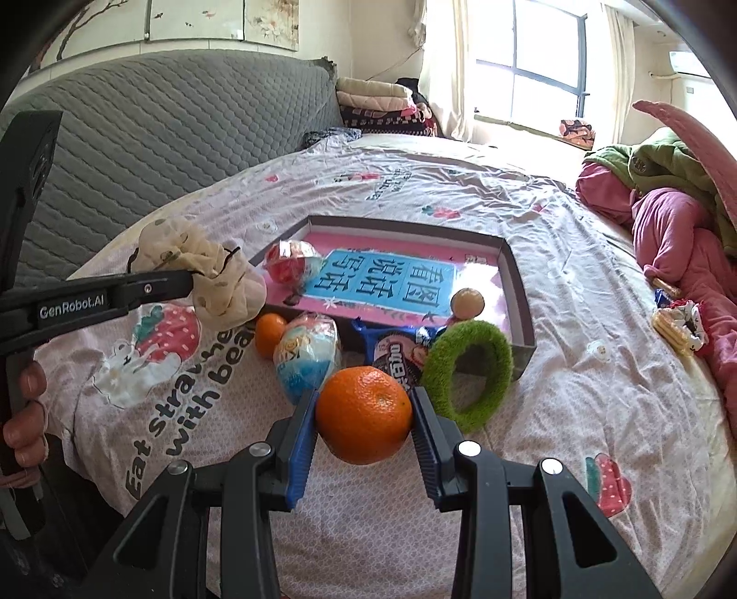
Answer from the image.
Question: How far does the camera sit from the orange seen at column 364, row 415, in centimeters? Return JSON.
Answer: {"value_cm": 9.6}

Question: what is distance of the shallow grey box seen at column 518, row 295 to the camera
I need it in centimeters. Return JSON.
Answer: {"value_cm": 26.7}

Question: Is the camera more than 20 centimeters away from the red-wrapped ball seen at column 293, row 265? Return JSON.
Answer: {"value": true}

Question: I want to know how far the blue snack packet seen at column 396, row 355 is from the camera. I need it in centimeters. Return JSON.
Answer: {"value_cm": 19.6}

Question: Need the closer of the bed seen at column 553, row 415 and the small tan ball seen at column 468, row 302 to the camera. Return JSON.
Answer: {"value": "bed"}

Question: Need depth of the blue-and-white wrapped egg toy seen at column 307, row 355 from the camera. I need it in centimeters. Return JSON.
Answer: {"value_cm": 18.3}

